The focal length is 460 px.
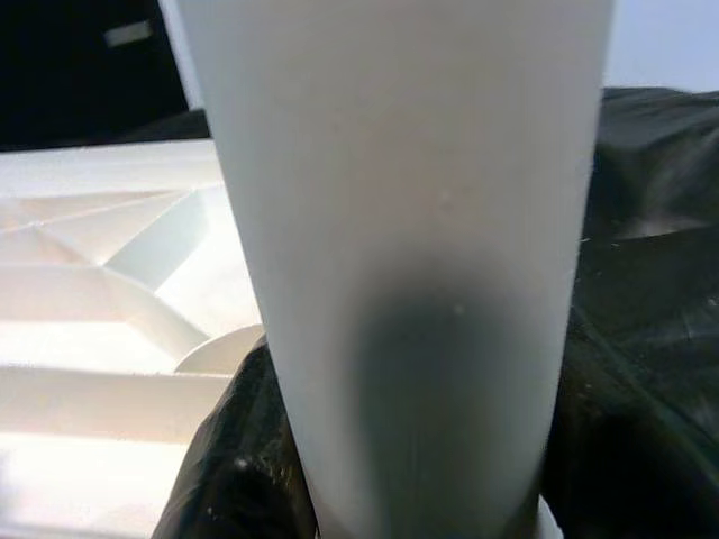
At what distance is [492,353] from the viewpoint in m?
0.053

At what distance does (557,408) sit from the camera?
0.060 meters

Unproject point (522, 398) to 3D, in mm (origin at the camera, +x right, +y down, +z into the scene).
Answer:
(20, 16, 55)

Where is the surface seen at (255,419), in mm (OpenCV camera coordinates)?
(-14, 21, 60)

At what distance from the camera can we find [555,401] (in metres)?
0.060

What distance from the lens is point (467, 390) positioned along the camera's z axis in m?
0.053

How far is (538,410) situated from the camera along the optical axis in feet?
0.187

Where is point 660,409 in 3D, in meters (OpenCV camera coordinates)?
(0.036, 0.018, 0.055)

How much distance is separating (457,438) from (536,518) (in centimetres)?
2.4

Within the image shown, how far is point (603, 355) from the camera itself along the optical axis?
0.062 meters

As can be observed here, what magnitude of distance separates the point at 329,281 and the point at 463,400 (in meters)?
0.021

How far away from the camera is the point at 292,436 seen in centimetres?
6.1

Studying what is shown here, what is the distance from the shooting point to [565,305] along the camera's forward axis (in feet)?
0.184

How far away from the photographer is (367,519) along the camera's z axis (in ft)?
0.200

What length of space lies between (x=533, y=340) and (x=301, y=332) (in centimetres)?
2.7

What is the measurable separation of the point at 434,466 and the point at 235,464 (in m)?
0.024

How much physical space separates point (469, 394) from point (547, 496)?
26 mm
